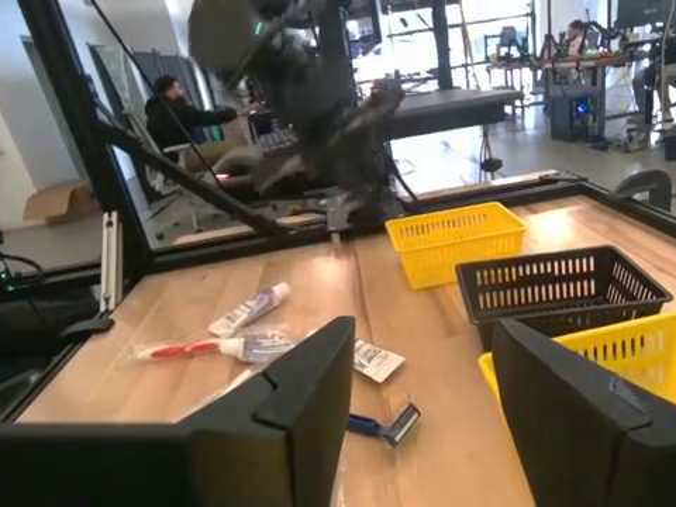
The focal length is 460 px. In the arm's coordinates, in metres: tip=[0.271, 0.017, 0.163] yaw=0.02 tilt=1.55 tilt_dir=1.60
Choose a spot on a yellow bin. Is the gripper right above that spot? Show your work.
Yellow bin: at (665, 351)
Where the gripper would land: below the picture
Error right in the picture ≈ 0.163 m
Error up in the picture ≈ 0.181 m
Picture right, in the arm's axes = (cos(yaw), sin(yaw)) = (cos(0.02), sin(0.02)) = (1.000, 0.020)
Picture up, in the arm's axes = (-sin(yaw), cos(yaw)) = (-0.020, 1.000)
Move = error right * picture right + error up * picture up = 0.163 * (1.000, 0.020) + 0.181 * (-0.020, 1.000) = (0.159, 0.184) m
Goal = tip + move = (0.271, 0.017) + (0.159, 0.184) = (0.430, 0.201) m
Length of the move = sqrt(0.159^2 + 0.184^2) = 0.243 m
Lined up (within 0.02 m)? 0.243 >= 0.02, so no
